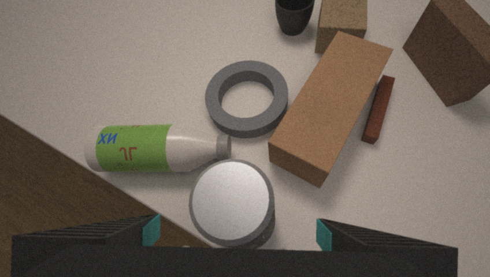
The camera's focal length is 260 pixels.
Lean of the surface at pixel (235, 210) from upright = 90 degrees
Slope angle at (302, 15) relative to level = 87 degrees
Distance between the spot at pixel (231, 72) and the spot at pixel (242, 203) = 8.9 inches
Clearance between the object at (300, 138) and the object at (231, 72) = 0.6 inches
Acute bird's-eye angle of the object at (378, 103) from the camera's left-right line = 66 degrees
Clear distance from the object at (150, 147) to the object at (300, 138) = 1.9 inches
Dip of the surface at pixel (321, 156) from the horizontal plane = 0 degrees
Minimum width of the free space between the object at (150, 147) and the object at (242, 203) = 1.4 inches
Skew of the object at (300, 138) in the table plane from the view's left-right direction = 58 degrees
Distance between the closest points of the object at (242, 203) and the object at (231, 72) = 2.8 inches
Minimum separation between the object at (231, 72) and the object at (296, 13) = 2.9 inches
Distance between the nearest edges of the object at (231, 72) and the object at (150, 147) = 0.5 inches
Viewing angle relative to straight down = 25 degrees
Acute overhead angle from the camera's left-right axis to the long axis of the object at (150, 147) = 2 degrees
